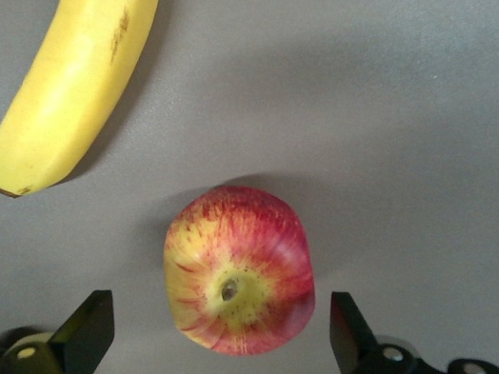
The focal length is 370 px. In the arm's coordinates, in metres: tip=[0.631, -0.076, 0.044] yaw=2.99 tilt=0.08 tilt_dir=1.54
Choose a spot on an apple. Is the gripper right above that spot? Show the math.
Apple: at (239, 269)
Where the gripper would land: (221, 311)
Offset right in the image ~ 0.008 m
Offset up in the image ~ 0.026 m
Image right, in the arm's axes = (cos(yaw), sin(yaw)) = (cos(2.99), sin(2.99)) = (-0.989, 0.151)
Image up, in the arm's axes = (-sin(yaw), cos(yaw)) = (-0.151, -0.989)
Move = offset right * image right + offset up * image up = 0.008 * (-0.989, 0.151) + 0.026 * (-0.151, -0.989) = (-0.012, -0.025) m
Goal = tip + move = (0.631, -0.076) + (-0.012, -0.025) = (0.619, -0.101) m
Length of the move = sqrt((-0.012)**2 + (-0.025)**2) = 0.028 m
Lined up (within 0.02 m)? 0.028 >= 0.02, so no
